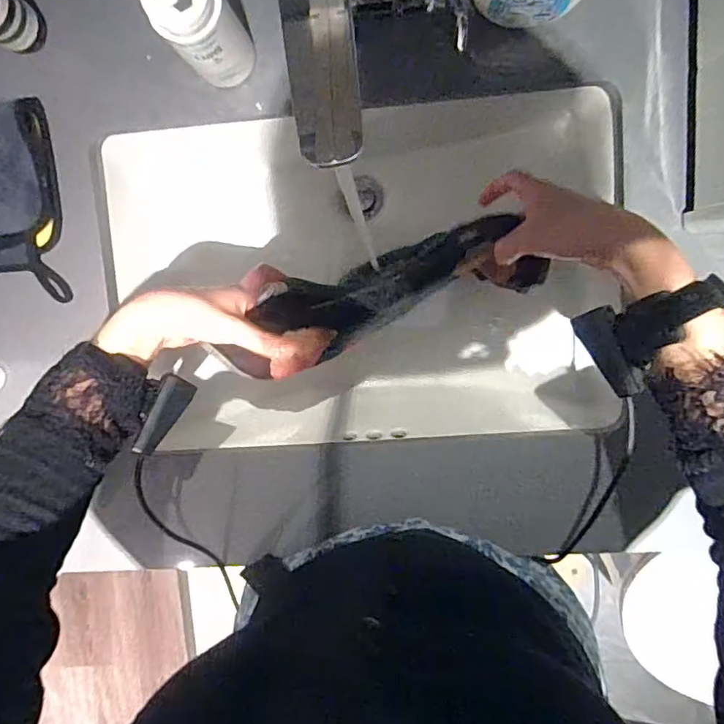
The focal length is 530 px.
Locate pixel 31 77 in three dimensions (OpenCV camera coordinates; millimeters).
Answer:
(-344, -296, 539)

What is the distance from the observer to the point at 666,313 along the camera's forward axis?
344mm

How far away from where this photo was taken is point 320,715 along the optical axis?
0.23m

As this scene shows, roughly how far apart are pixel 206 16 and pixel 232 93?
0.10 m

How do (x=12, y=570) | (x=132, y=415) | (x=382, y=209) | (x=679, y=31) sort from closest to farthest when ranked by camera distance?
1. (x=12, y=570)
2. (x=132, y=415)
3. (x=679, y=31)
4. (x=382, y=209)

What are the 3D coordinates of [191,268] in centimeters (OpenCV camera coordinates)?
(-20.7, -11.4, 63.6)

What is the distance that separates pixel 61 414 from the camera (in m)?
0.37

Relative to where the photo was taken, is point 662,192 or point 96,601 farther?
point 96,601

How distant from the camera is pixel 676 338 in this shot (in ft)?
1.12

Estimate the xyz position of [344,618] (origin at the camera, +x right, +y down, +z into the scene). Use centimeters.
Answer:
(-1.0, 14.2, 30.3)

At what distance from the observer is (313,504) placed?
1.806 feet

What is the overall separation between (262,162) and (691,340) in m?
0.50

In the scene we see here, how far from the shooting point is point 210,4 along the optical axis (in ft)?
1.25

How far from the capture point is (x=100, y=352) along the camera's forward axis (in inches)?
15.25

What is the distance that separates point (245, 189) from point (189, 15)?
0.27 metres

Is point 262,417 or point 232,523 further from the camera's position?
point 262,417

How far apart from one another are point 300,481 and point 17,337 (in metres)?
0.33

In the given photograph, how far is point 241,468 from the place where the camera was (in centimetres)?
55.1

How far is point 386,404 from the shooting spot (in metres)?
0.64

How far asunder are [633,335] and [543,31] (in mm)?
296

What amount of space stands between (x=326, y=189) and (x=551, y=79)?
279mm

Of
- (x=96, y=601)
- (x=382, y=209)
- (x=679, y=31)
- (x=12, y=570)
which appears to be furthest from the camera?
(x=96, y=601)

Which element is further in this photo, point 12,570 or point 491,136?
point 491,136
